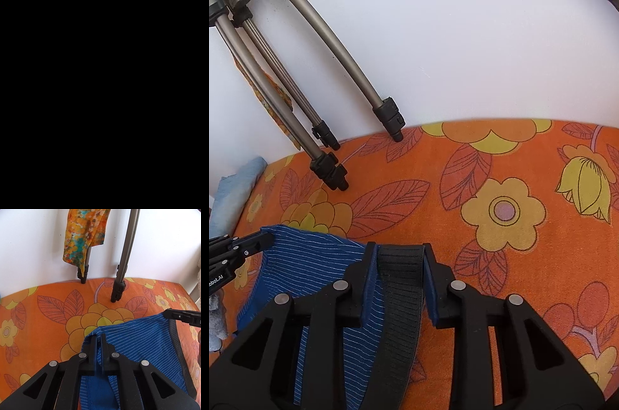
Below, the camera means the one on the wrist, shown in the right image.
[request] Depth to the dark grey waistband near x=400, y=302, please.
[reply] 5in
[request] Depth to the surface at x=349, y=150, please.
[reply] 10in
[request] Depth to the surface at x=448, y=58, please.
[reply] 6in
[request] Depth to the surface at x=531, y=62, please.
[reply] 5in
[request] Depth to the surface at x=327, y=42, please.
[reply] 5in
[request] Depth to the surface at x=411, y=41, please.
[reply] 5in
